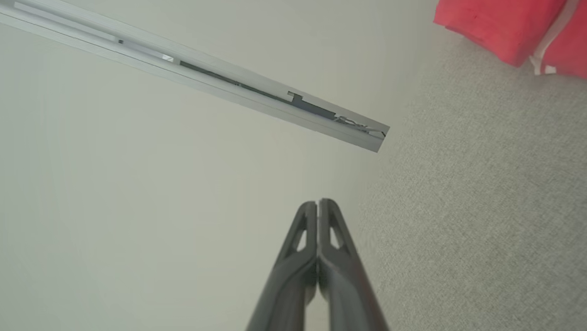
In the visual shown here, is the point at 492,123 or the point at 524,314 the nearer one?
the point at 524,314

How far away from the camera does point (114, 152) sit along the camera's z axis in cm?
68.3

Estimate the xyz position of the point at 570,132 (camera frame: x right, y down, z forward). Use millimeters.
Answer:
(151, -18, 155)

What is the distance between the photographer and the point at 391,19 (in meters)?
0.60

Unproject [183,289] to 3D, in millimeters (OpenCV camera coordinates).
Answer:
(-304, 342, 890)

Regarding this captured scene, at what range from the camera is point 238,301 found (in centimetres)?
92.4

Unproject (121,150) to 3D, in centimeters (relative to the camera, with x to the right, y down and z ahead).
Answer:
(-36.5, -3.1, 68.3)

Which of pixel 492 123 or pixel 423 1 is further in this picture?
pixel 423 1

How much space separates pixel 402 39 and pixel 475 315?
57.9 centimetres

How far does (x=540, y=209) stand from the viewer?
159 mm

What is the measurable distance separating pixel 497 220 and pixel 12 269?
1.08m

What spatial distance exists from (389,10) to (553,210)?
0.56 meters

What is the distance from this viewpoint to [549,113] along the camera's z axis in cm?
17.1

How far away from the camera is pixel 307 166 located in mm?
717

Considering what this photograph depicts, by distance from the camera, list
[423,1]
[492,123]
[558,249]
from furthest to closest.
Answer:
1. [423,1]
2. [492,123]
3. [558,249]

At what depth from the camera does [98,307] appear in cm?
90.3

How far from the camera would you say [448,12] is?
0.26m

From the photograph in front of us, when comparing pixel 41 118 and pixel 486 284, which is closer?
pixel 486 284

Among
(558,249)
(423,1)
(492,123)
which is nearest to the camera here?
(558,249)

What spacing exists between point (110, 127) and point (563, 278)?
0.73 m

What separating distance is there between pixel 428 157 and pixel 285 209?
51.1 centimetres

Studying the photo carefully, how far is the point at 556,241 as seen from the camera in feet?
0.48

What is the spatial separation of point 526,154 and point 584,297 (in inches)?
3.32
